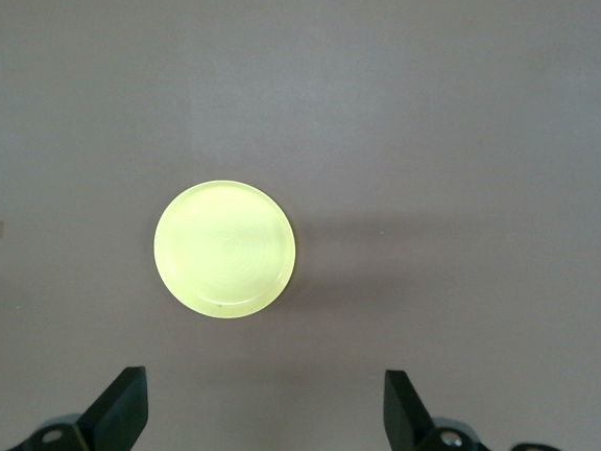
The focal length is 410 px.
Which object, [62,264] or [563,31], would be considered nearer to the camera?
[563,31]

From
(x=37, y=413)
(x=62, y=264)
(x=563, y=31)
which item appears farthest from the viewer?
(x=37, y=413)

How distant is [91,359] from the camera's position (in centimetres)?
57.4

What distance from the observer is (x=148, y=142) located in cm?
52.4

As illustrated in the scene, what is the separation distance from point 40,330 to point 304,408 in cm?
39.7

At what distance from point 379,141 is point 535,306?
0.317 meters

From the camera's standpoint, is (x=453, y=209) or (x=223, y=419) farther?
(x=223, y=419)

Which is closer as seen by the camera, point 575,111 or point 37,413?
point 575,111

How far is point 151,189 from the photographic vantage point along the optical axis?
534mm

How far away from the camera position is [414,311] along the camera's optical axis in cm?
56.0

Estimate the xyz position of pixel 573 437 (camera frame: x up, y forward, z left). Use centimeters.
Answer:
(-31.3, 58.9, -40.1)

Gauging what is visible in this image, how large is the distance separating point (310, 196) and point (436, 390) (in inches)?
13.19

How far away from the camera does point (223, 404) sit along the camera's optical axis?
0.585 m

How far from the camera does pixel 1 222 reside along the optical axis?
54.1 cm

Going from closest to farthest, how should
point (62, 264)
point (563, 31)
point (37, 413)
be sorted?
point (563, 31) < point (62, 264) < point (37, 413)

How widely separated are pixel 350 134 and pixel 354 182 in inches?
2.43

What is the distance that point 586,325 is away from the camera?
0.562m

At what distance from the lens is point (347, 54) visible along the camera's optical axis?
1.657ft

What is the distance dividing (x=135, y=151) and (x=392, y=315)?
41.2 cm

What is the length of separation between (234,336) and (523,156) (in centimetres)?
45.8

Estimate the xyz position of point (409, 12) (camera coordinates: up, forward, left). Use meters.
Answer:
(0.262, 0.497, -0.133)

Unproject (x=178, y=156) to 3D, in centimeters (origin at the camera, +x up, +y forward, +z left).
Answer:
(9.1, 52.6, 15.9)

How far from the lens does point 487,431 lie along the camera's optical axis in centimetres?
58.9
